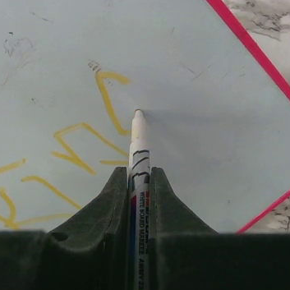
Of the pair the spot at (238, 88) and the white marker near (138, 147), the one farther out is the spot at (238, 88).
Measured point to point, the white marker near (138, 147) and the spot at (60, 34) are 64 millimeters apart.
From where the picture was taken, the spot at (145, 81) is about 172 millimeters away.
